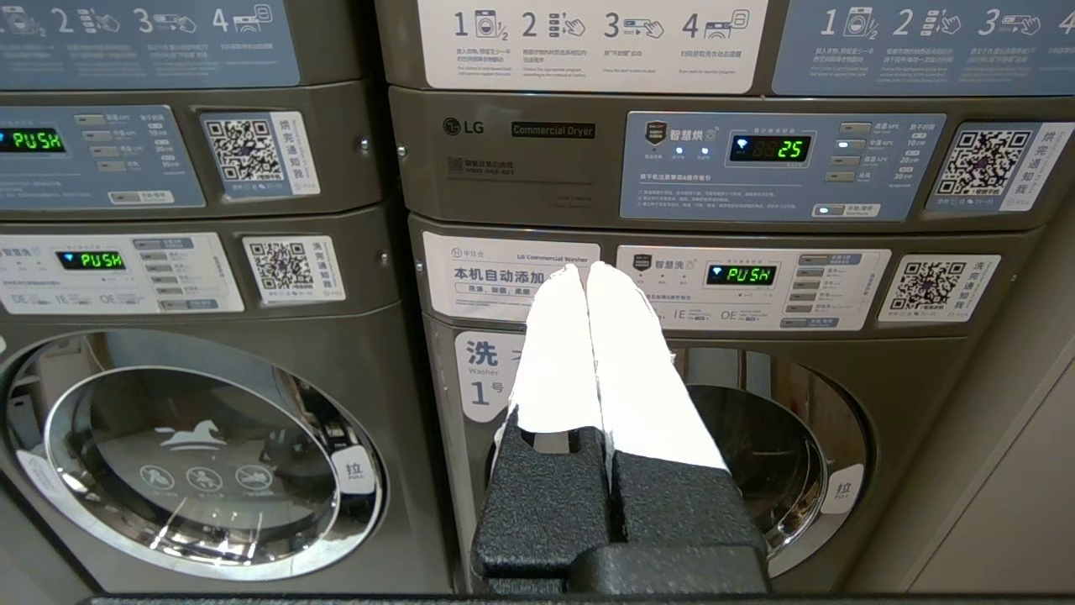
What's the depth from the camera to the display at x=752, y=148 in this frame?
~50.2 cm
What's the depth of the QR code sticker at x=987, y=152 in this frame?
~50.7 cm
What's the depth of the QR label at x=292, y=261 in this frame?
~62.3 cm
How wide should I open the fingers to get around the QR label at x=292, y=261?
~9.5 cm
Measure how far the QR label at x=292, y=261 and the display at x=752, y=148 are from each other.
~49.6 cm
